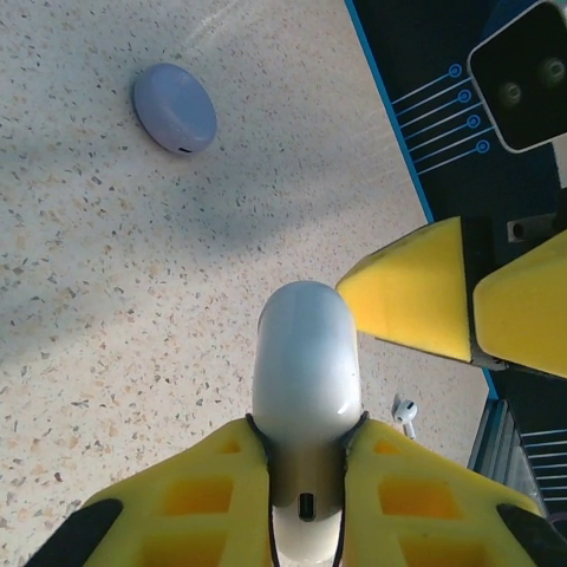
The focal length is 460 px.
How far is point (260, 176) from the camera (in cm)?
32.0
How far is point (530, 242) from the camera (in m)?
0.18
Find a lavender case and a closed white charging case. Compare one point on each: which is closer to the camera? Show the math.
Lavender case: pixel (174, 106), depth ≈ 23.6 cm
Closed white charging case: pixel (304, 356), depth ≈ 8.2 cm
Comparison: 8.2 < 23.6
Closer: closed white charging case
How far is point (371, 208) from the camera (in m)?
0.47
